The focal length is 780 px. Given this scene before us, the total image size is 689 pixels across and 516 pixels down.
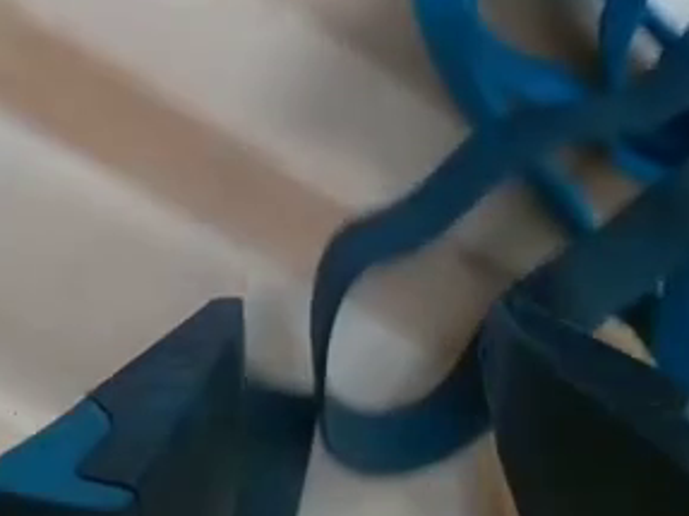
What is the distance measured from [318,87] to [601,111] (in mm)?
56

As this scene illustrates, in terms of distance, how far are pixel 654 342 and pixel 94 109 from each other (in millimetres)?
122

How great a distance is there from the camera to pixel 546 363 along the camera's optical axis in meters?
0.09

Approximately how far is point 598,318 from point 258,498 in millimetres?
73

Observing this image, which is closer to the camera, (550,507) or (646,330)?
(550,507)

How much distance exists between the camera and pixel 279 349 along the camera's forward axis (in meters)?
0.16

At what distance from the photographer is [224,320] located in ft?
0.31

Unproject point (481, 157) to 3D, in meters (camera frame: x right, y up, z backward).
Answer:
(0.028, 0.021, -0.159)

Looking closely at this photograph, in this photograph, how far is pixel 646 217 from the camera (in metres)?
0.15

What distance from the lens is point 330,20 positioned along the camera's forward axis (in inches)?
6.01

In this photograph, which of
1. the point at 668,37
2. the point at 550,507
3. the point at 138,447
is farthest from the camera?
the point at 668,37

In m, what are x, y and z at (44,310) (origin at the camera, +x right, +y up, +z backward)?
(-0.056, -0.010, -0.142)

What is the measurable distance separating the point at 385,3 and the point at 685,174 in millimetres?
69

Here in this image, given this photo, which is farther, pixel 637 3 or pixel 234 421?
pixel 637 3

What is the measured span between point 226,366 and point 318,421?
7.4 centimetres

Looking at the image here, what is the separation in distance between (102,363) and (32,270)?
0.072ft

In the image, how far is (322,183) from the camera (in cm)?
15.7

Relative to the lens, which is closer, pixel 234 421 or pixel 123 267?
pixel 234 421

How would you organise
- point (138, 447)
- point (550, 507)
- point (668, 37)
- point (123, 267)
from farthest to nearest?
point (668, 37)
point (123, 267)
point (550, 507)
point (138, 447)

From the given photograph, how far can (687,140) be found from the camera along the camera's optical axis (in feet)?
0.54

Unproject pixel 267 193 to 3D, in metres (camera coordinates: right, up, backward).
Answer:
(-0.015, 0.013, -0.153)

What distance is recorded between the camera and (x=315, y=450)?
0.537 feet

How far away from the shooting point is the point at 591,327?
0.15 m
